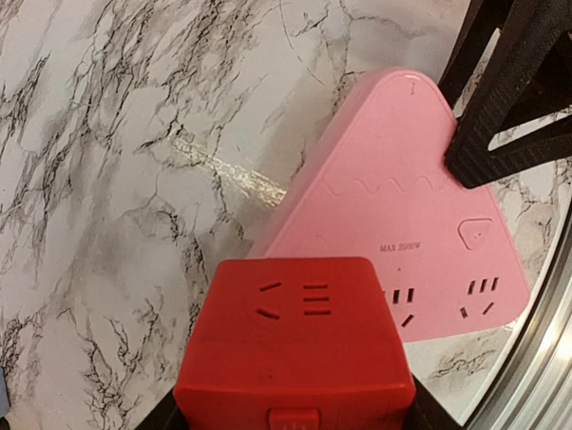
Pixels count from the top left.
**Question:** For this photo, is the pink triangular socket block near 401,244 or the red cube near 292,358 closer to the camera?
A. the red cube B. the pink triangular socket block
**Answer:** A

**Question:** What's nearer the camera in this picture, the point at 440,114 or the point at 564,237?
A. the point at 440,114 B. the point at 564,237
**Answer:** A

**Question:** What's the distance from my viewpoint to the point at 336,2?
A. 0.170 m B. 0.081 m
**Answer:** A

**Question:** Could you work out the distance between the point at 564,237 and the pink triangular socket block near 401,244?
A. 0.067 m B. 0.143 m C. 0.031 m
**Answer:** B

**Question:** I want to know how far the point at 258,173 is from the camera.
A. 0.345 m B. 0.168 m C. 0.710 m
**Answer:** B

